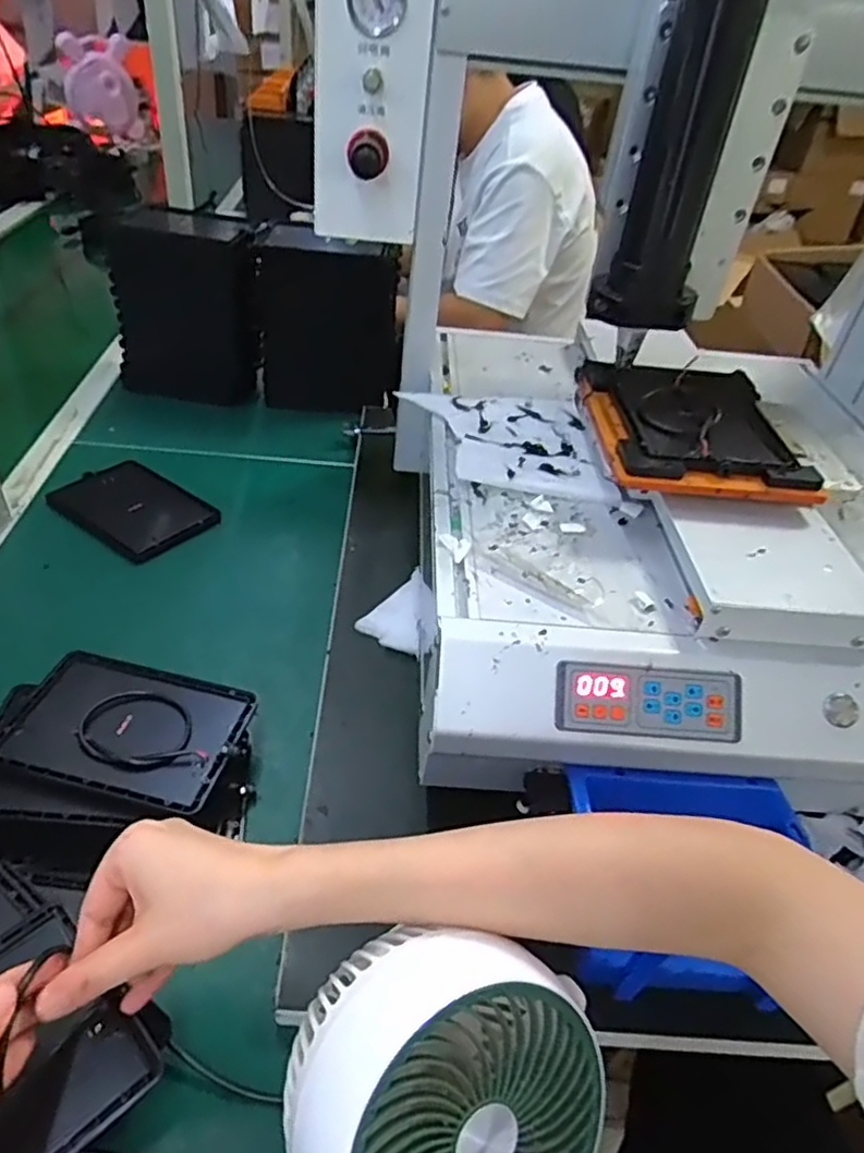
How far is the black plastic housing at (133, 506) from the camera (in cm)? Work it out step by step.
Edge pixels: (46, 496), (220, 521)
Actual span ≈ 19.8 cm
Span in pixels = √((220 - 46)² + (521 - 496)²) = 176 px
Focal length ≈ 710 px
Distance from the camera = focal length × actual span / span in pixels = 710 × 19.8 / 176 = 79.9 cm
